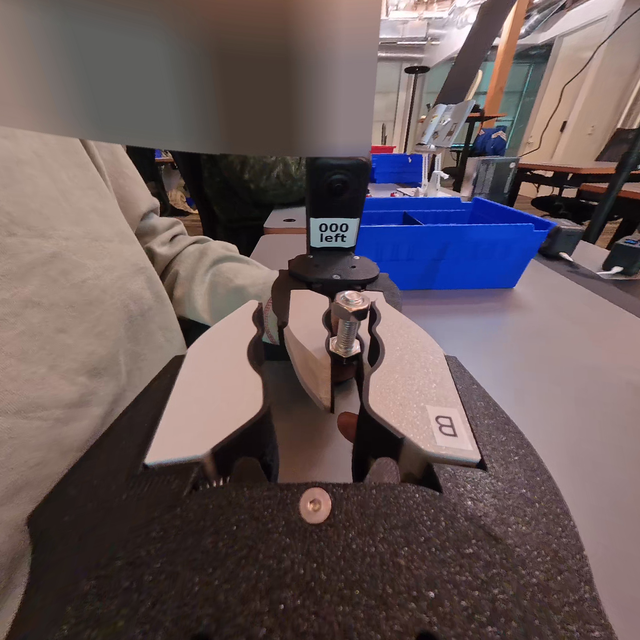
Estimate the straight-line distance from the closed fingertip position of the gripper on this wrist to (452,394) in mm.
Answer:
83

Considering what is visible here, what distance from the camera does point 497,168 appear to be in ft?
2.242

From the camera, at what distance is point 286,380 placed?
26.4 cm

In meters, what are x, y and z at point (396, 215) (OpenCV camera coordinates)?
(0.154, -0.212, 0.543)

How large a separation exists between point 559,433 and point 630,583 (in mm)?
92

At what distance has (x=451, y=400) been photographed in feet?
0.249

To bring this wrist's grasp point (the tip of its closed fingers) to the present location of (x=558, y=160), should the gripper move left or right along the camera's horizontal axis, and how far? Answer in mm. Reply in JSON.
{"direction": "right", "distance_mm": 4033}

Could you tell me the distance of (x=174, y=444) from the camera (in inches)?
2.51

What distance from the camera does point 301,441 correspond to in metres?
0.211

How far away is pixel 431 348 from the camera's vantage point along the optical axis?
95mm

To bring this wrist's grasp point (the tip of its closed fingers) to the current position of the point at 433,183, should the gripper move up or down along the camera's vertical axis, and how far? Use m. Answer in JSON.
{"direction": "up", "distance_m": 0.386}

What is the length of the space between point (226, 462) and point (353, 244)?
20.4 centimetres

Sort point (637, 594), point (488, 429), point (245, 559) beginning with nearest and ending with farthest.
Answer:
1. point (245, 559)
2. point (488, 429)
3. point (637, 594)

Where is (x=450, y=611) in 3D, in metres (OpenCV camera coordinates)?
(0.019, 0.042, 0.039)

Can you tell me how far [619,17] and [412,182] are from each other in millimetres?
5261

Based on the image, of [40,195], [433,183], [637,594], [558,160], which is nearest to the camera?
[637,594]

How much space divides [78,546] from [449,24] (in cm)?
756.9

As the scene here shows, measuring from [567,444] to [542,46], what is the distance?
7862 millimetres

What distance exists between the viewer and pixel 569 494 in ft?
0.589

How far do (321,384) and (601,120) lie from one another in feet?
22.020

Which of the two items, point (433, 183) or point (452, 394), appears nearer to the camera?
point (452, 394)

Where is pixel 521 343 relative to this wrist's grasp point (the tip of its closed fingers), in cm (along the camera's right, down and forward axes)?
(23.7, 3.6, 16.9)

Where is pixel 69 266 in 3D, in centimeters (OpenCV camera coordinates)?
(-18.3, -3.9, 19.6)

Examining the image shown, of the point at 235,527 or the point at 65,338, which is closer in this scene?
the point at 235,527

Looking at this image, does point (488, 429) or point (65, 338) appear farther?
point (65, 338)

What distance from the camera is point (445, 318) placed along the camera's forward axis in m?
0.358

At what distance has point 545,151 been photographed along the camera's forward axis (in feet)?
15.704
